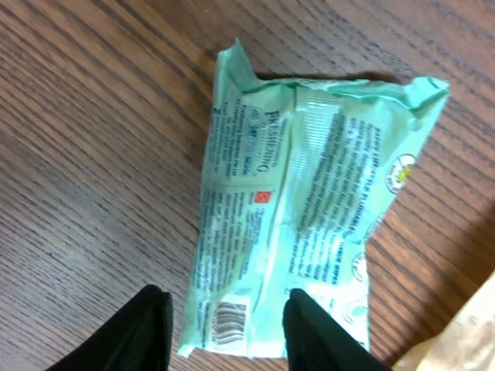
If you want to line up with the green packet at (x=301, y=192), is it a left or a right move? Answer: Easy: right.
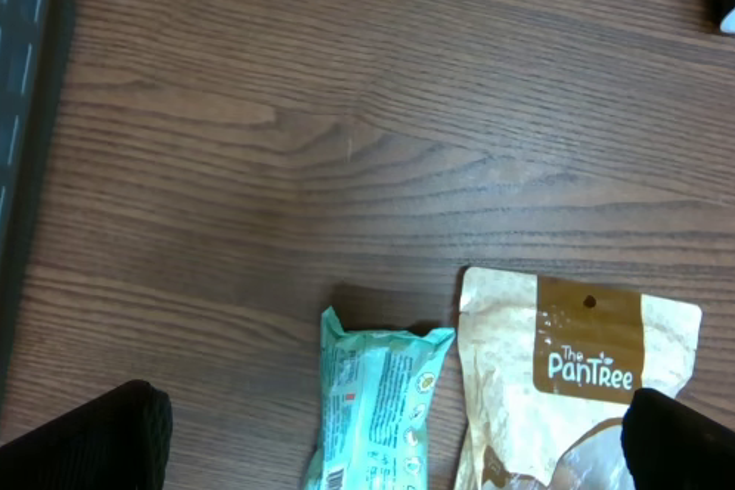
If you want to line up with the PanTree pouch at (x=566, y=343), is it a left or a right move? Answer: Easy: right.
